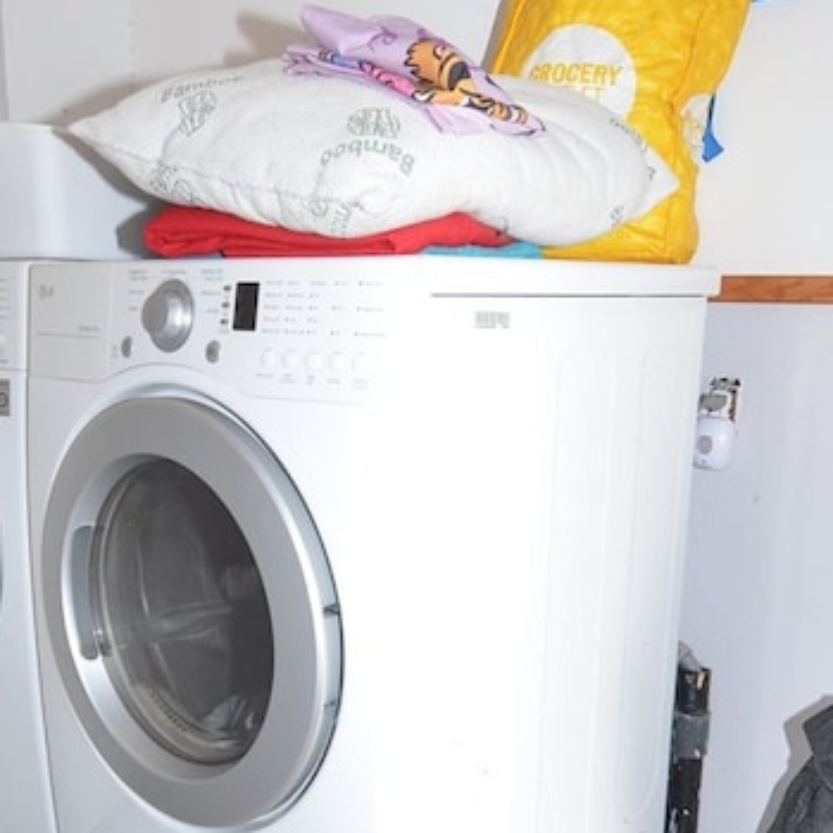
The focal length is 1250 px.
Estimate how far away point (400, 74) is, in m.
1.307
